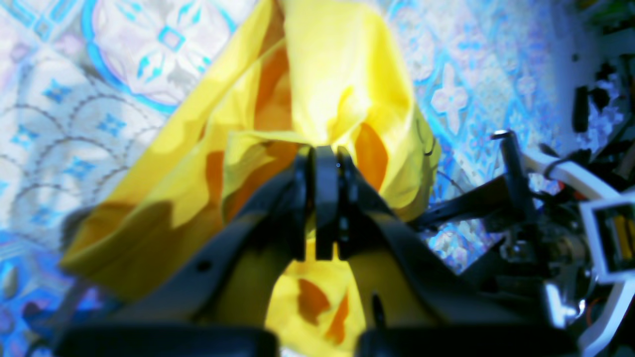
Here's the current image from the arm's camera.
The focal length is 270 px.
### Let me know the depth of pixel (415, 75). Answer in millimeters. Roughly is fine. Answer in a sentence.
Relative to the camera, pixel (415, 75) sits at a depth of 301 mm.

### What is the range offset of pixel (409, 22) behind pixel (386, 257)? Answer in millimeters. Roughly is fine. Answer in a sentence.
Pixel (409, 22) sits deeper in the scene than pixel (386, 257), by 224 mm.

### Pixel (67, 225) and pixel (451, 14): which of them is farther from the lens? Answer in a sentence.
Between pixel (67, 225) and pixel (451, 14), the one lying at greater depth is pixel (451, 14).

